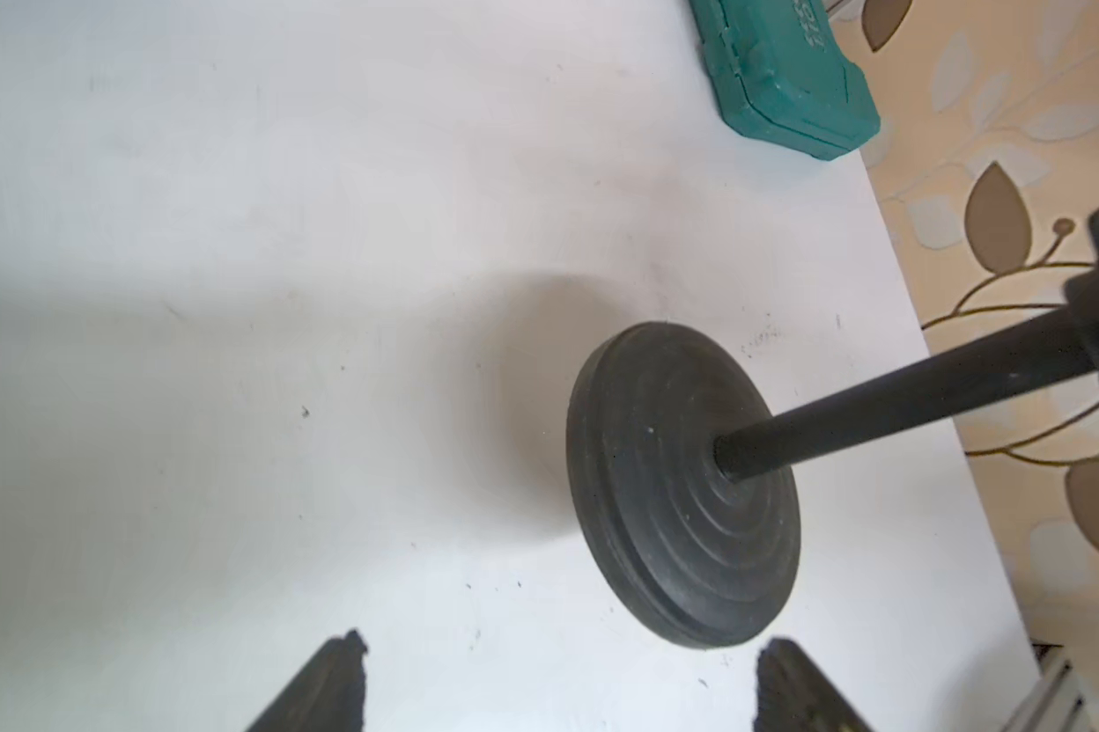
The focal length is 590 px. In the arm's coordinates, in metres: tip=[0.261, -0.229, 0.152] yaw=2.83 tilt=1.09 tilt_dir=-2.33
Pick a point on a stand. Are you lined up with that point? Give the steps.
Stand: at (662, 469)
Where the gripper would land if it went straight down: (296, 659)
Gap right in the image: about 0.086 m
Gap up in the image: about 0.055 m
Image right, in the arm's axes = (cos(yaw), sin(yaw)) = (cos(2.83), sin(2.83)) = (-0.952, 0.307)
Image up, in the arm's axes = (-sin(yaw), cos(yaw)) = (-0.307, -0.952)
Move = gap right * image right + gap up * image up = 0.086 * (-0.952, 0.307) + 0.055 * (-0.307, -0.952) = (-0.099, -0.026) m
Goal = tip + move = (0.261, -0.229) + (-0.099, -0.026) = (0.162, -0.255) m
Distance to move = sqrt((-0.099)^2 + (-0.026)^2) = 0.102 m
Lined up (within 0.02 m)? 0.102 >= 0.02, so no
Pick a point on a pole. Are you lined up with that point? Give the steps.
Pole: at (909, 403)
Where the gripper would land if it went straight down: (296, 659)
Gap right in the image: about 0.114 m
Gap up in the image: about 0.063 m
Image right, in the arm's axes = (cos(yaw), sin(yaw)) = (cos(2.83), sin(2.83)) = (-0.952, 0.307)
Image up, in the arm's axes = (-sin(yaw), cos(yaw)) = (-0.307, -0.952)
Move = gap right * image right + gap up * image up = 0.114 * (-0.952, 0.307) + 0.063 * (-0.307, -0.952) = (-0.128, -0.025) m
Goal = tip + move = (0.261, -0.229) + (-0.128, -0.025) = (0.133, -0.254) m
Distance to move = sqrt((-0.128)^2 + (-0.025)^2) = 0.130 m
Lined up (within 0.02 m)? 0.130 >= 0.02, so no
